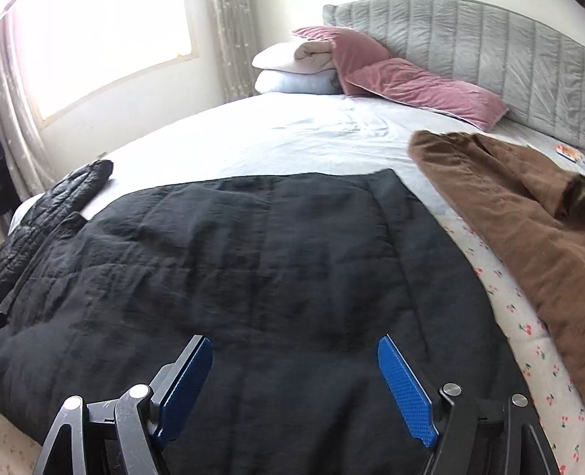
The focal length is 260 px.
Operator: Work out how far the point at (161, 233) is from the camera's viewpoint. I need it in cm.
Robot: 25.3
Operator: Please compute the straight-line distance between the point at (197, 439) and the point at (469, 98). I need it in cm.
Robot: 114.6
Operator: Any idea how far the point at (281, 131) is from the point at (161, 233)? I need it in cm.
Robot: 52.0
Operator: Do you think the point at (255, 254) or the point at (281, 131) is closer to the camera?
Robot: point at (255, 254)
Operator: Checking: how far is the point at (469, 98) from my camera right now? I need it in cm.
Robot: 71.3
